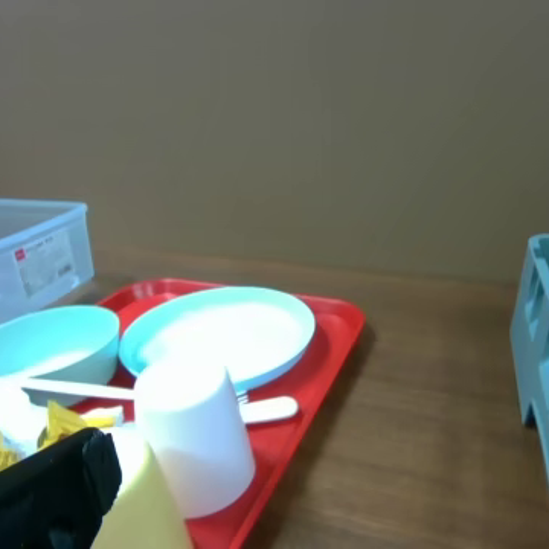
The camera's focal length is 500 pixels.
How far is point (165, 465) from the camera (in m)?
0.29
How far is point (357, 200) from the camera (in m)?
0.63
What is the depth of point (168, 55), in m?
0.63
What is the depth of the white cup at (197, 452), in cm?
31.1
